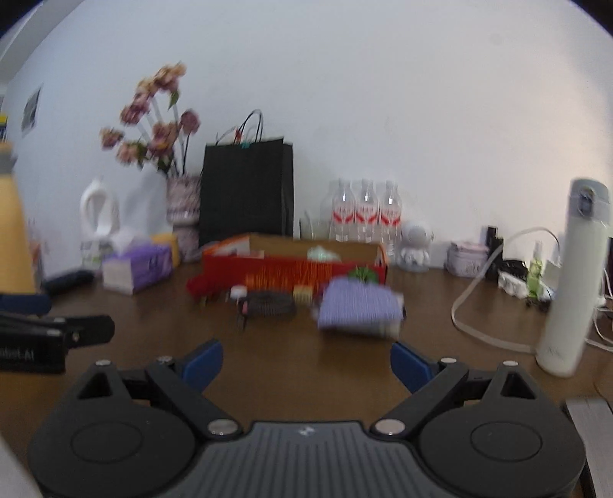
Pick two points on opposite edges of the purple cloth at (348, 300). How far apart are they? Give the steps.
Real span ≈ 9.6 cm
Edge pixels: (321, 303), (396, 296)
Span in the image = sqrt((396 - 321)^2 + (303 - 296)^2) = 75 px
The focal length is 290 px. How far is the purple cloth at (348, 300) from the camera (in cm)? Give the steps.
Distance = focal length * real span / span in the image = 290 * 9.6 / 75 = 37.1 cm
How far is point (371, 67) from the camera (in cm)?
64.8
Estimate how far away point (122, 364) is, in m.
0.260
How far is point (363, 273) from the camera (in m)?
0.452
